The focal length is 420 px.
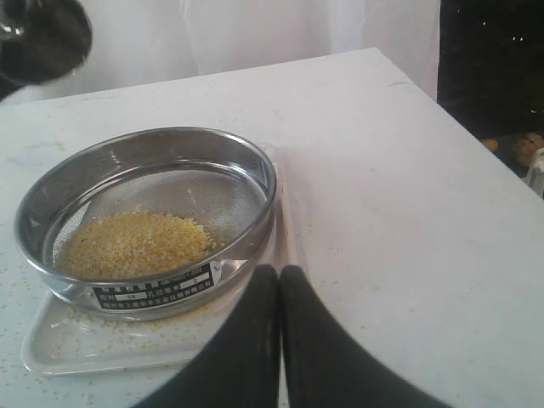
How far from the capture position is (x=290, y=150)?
0.48m

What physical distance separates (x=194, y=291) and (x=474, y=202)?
0.834 ft

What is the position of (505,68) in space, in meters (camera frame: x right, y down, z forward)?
(0.968, -0.494, 1.748)

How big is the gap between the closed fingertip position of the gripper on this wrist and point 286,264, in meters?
0.22

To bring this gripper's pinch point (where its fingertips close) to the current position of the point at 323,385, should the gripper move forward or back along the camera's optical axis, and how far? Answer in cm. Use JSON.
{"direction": "back", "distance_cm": 5.6}

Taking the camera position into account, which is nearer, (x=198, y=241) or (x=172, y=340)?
(x=172, y=340)

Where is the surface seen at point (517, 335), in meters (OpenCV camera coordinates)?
(0.157, 0.094, 0.270)

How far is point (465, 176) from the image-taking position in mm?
405

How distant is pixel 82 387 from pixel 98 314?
0.160ft

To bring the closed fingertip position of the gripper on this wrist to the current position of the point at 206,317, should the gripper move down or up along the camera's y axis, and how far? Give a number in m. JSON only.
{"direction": "down", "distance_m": 0.061}

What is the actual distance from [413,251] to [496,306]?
6.9 centimetres

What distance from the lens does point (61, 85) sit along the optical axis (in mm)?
722

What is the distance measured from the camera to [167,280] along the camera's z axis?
0.28 metres

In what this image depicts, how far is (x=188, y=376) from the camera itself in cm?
6.7

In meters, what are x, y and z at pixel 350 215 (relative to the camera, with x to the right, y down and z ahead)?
(0.072, 0.025, 0.379)

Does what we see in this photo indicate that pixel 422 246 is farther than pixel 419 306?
Yes

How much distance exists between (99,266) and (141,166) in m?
0.14

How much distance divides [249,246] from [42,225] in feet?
0.60

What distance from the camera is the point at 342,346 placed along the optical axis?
0.08 metres

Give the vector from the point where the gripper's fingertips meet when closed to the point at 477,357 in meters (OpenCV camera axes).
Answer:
(0.126, 0.071, 0.142)

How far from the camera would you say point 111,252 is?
1.114 ft

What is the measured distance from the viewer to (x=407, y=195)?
391mm

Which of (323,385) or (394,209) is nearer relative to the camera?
(323,385)

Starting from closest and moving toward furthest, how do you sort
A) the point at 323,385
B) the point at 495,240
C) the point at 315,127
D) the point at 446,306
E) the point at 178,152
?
1. the point at 323,385
2. the point at 446,306
3. the point at 495,240
4. the point at 178,152
5. the point at 315,127

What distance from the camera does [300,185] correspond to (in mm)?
423

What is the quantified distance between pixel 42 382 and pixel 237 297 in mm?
140

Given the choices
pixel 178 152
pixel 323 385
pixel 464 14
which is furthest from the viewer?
pixel 464 14
